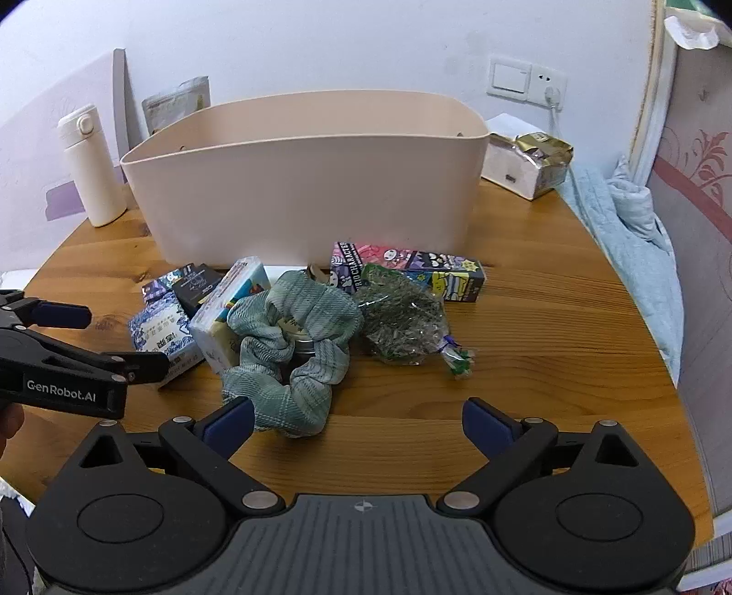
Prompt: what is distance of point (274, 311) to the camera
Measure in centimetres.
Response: approx. 18.5 centimetres

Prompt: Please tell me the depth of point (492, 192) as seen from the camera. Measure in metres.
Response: approx. 0.393 metres

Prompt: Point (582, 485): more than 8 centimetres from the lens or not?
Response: nope

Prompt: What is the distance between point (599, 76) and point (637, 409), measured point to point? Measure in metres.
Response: approx. 0.716 metres

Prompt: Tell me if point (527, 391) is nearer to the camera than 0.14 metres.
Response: nope

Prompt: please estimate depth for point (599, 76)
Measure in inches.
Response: approx. 17.7 inches

